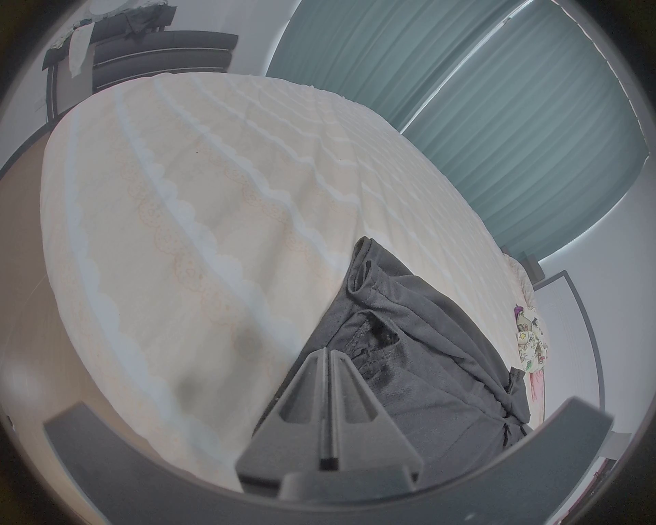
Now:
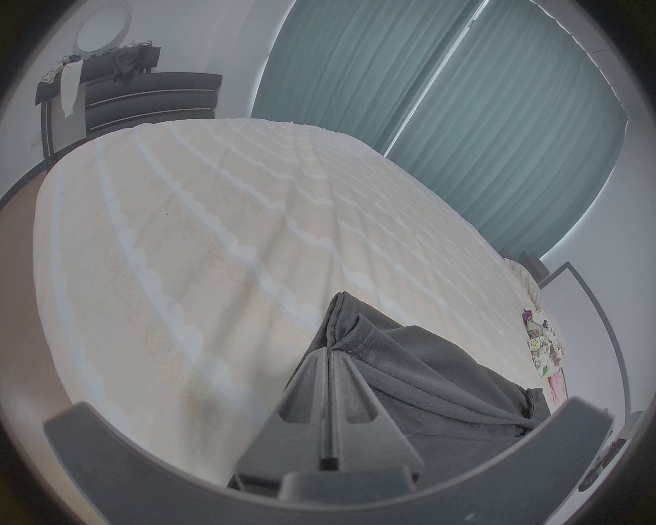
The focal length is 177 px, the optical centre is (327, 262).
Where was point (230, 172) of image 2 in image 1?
[257, 123]
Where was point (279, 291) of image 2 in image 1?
[310, 234]
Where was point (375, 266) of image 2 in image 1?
[392, 229]
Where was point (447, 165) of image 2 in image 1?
[462, 153]
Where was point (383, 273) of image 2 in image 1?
[399, 236]
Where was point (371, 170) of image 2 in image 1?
[388, 144]
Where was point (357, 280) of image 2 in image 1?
[377, 237]
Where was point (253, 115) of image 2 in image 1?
[267, 77]
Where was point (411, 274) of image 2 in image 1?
[423, 243]
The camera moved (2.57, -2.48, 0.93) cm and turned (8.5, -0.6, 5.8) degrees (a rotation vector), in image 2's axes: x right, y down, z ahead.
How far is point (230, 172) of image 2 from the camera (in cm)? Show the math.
Match in image 1: (257, 123)
Lens distortion: too large to triangulate
Estimated depth ≈ 22.6 cm
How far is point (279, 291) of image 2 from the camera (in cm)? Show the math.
Match in image 1: (310, 234)
Lens distortion: small
Corrected for the turn = (310, 234) rotated by (-8.5, 0.6, -5.8) degrees = (311, 262)
Parallax in x = 311 - 279 = 32 px
Pixels from centre = 311 - 327 = -16 px
Depth = (focal length · move right - pixels from centre · move ahead) / parallax = (177 · 2.57 - (-16) · 0.93) / 32 = (454.89 - (-14.88)) / 32 = 469.77 / 32 = 14.7 cm
